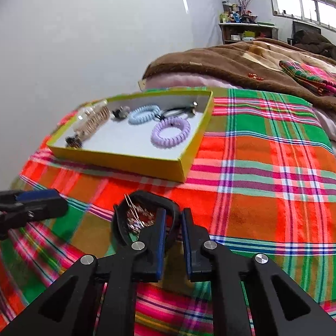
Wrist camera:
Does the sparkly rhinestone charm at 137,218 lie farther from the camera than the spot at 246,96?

no

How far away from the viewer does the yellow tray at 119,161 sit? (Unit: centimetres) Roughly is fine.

The yellow tray at 119,161 sits about 18cm away.

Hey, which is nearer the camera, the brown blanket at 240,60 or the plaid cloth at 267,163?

The plaid cloth is closest.

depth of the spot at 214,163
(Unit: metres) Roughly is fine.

Somewhere near 0.17m.

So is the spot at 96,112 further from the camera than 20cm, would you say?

yes

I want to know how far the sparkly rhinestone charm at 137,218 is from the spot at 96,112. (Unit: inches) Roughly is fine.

Around 9in, point to point.

